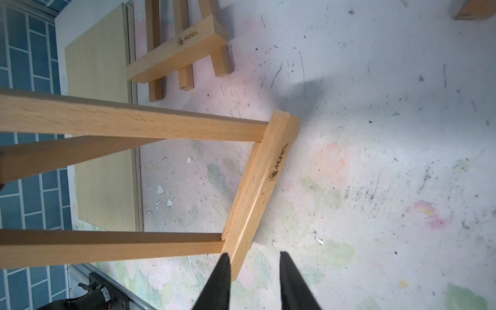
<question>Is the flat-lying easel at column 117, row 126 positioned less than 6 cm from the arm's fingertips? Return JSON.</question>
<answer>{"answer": false}</answer>
